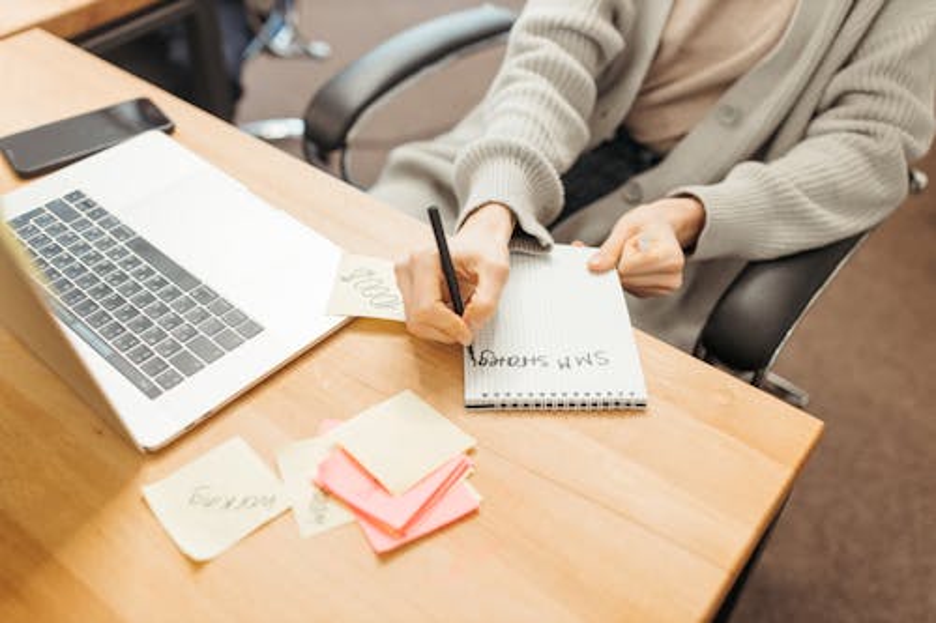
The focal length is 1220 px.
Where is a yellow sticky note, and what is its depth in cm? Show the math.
Pixel: (216, 500)
Endpoints: (161, 522), (274, 476)
Apparent span = sqrt((274 - 161)^2 + (522 - 476)^2) = 122 px
Real span ≈ 8.4 cm
Distance = focal length * real span / apparent span = 1220 * 8.4 / 122 = 84.0 cm
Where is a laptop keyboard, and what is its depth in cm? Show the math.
Pixel: (130, 294)
Endpoints: (25, 214), (214, 362)
Apparent span = sqrt((214 - 25)^2 + (362 - 214)^2) = 240 px
Real span ≈ 18.7 cm
Distance = focal length * real span / apparent span = 1220 * 18.7 / 240 = 95.1 cm
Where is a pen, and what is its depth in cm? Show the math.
Pixel: (448, 264)
Endpoints: (431, 206), (472, 358)
Apparent span = sqrt((472 - 431)^2 + (358 - 206)^2) = 157 px
Real span ≈ 12.2 cm
Distance = focal length * real span / apparent span = 1220 * 12.2 / 157 = 94.8 cm
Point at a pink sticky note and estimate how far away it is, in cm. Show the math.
Pixel: (379, 496)
Endpoints: (315, 481), (444, 492)
Apparent span = sqrt((444 - 315)^2 + (492 - 481)^2) = 129 px
Real span ≈ 9.0 cm
Distance = focal length * real span / apparent span = 1220 * 9.0 / 129 = 85.1 cm
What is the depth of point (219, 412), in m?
0.892
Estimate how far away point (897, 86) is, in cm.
114.0
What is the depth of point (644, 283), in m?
1.078
